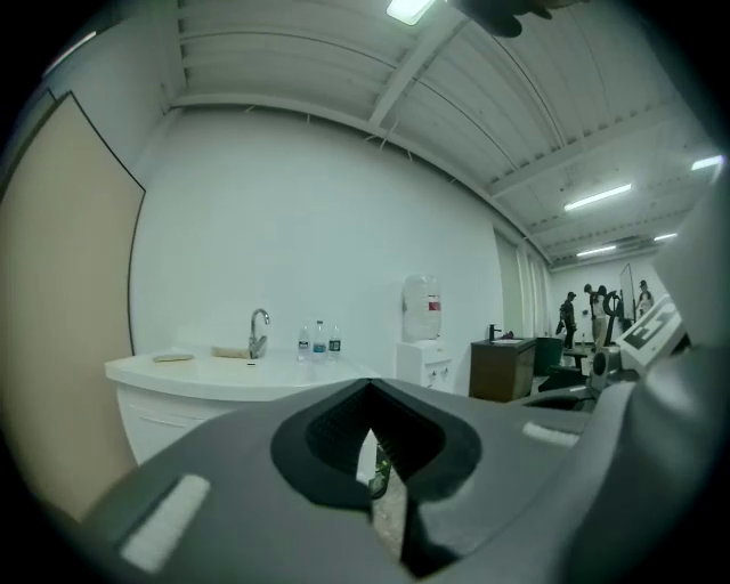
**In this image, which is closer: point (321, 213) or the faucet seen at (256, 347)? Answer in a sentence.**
In this photo, of point (321, 213) and the faucet seen at (256, 347), the one closer to the camera is the faucet seen at (256, 347).

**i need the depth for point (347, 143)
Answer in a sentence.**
Along the camera's viewing axis, point (347, 143) is 130.8 centimeters out.

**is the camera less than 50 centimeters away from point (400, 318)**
no

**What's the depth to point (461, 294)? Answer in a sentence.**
The distance between the lens and point (461, 294) is 164.2 centimeters.

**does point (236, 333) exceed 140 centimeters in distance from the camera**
no

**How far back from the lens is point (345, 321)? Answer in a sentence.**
From where the picture was taken, point (345, 321) is about 111.0 centimeters away.

